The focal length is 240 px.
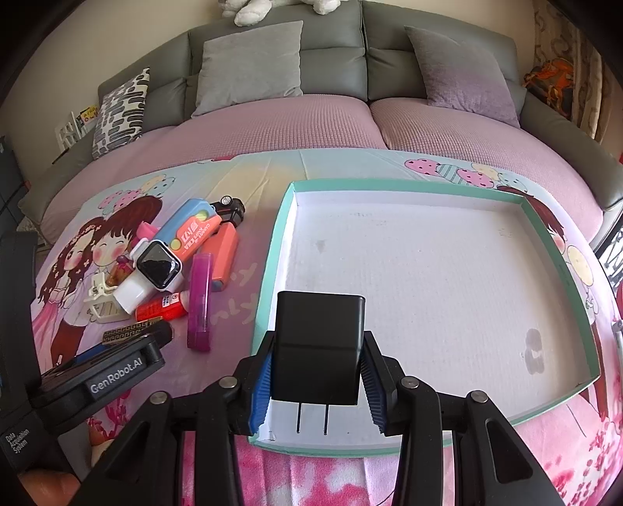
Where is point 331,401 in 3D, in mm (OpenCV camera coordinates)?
(7, 54, 92)

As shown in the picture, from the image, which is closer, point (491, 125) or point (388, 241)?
point (388, 241)

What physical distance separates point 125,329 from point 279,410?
0.156 metres

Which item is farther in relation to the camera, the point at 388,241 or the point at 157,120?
the point at 157,120

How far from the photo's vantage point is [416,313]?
0.565 feet

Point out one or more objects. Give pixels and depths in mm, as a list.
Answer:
- teal-rimmed white tray (409, 186): 228 mm
- black plug charger (319, 343): 98 mm

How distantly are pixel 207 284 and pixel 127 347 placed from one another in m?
0.095

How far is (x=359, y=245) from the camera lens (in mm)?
216

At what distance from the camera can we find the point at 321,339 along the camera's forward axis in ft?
0.324

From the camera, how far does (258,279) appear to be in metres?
0.210

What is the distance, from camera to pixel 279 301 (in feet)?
0.348

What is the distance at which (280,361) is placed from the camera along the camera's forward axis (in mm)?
96

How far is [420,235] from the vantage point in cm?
21.8

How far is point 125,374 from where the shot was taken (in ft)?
0.288

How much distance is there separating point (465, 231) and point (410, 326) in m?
0.132

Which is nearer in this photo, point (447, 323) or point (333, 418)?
point (333, 418)

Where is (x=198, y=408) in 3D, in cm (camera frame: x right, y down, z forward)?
(-3.7, 4.3, 6.1)

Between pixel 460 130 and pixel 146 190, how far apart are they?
26.97 inches
